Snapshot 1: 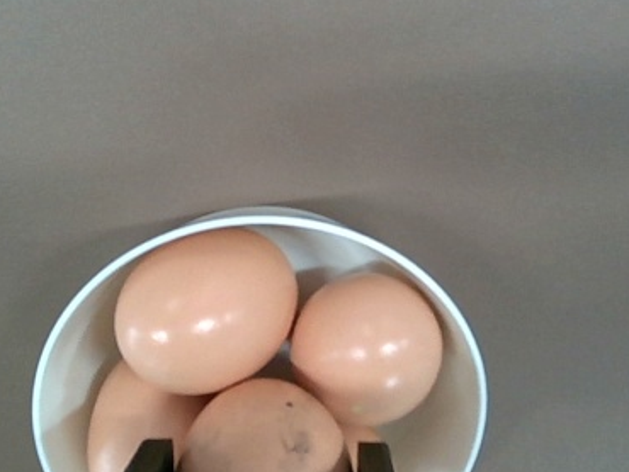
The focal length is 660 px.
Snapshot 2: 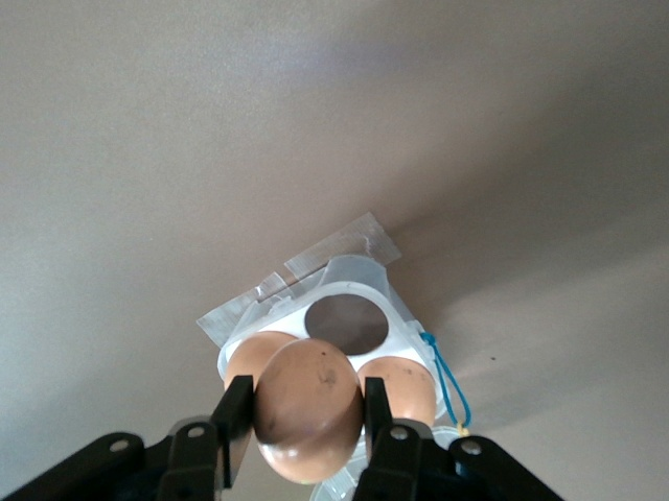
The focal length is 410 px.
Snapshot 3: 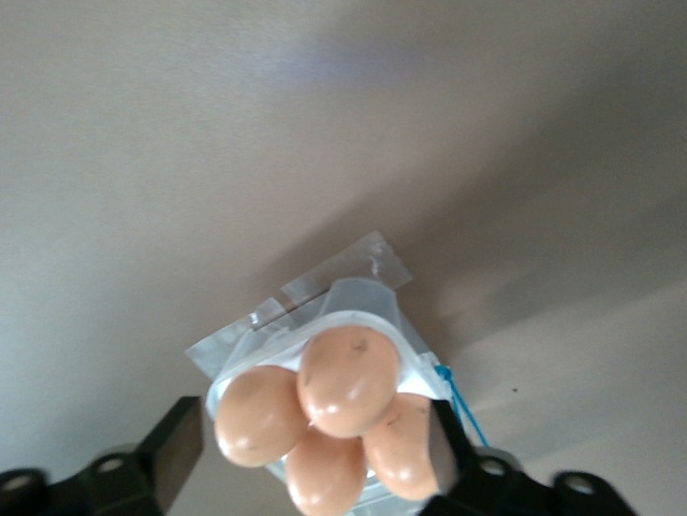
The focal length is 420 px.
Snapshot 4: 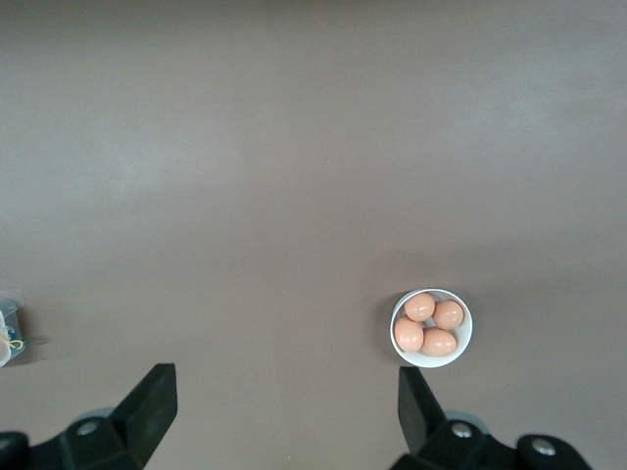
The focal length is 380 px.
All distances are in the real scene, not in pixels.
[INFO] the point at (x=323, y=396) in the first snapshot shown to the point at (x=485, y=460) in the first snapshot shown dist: 9.5cm.
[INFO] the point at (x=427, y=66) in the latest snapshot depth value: 54.0cm.
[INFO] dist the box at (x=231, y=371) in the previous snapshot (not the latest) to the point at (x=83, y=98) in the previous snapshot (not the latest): 13.1cm.
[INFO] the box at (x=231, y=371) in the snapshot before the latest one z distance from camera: 18.1cm.
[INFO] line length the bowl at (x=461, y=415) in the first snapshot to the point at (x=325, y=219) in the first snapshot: 6.8cm.
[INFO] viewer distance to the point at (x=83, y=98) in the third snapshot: 17.2cm.
